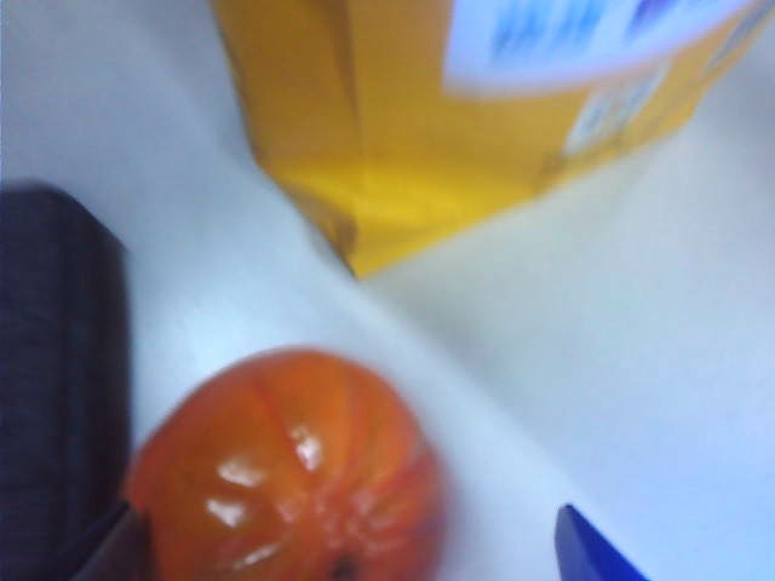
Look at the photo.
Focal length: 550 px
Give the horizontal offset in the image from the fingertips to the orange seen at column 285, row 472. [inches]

left 0.5 in

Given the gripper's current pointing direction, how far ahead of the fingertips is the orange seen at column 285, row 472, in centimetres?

1.4 cm

